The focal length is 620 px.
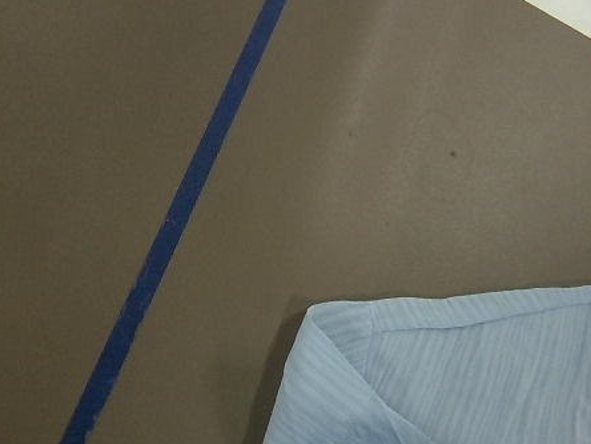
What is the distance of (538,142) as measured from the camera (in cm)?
35.0

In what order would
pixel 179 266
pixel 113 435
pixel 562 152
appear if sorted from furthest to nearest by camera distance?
pixel 562 152 > pixel 179 266 > pixel 113 435

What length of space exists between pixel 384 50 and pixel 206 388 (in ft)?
0.647

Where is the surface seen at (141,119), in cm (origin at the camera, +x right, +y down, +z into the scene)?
(-7.1, -4.8, 29.2)

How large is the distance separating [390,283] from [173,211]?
4.38 inches

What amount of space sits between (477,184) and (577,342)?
0.331 ft

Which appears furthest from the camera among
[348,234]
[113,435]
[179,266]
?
[348,234]

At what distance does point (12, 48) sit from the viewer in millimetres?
283

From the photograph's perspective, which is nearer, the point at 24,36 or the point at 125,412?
the point at 125,412

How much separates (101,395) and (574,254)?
25.5cm

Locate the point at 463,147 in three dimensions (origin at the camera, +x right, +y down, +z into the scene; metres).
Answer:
(0.093, -0.041, 0.336)

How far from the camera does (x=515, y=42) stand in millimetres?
360

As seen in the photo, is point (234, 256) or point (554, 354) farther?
point (554, 354)

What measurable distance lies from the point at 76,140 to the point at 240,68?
8.6 centimetres

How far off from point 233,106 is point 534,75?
0.182 meters

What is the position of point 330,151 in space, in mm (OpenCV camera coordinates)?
(18, -36, 314)

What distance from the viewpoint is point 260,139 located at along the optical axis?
1.001 feet

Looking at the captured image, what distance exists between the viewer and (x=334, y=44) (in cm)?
32.7

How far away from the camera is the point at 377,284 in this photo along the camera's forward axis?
306 millimetres

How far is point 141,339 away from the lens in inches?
10.70

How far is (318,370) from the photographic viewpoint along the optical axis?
28.6 cm

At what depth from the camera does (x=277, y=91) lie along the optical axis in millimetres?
313

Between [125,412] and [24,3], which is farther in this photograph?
[24,3]
